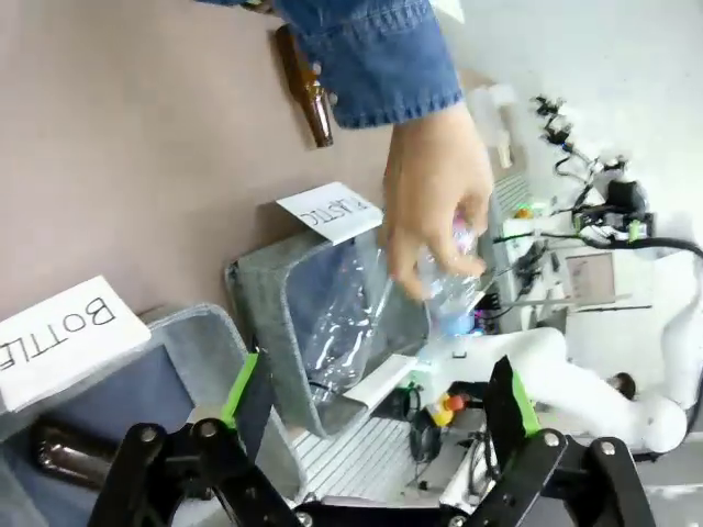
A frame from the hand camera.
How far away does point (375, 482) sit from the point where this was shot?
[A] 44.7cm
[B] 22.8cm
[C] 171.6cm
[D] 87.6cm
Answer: D
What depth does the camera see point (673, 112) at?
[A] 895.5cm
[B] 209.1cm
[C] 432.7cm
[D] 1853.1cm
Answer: B
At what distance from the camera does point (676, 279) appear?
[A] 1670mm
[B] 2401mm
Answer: B
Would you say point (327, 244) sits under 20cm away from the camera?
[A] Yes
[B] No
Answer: B
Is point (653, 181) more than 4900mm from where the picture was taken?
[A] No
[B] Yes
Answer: A
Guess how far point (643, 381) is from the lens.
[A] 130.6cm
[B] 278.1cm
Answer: B
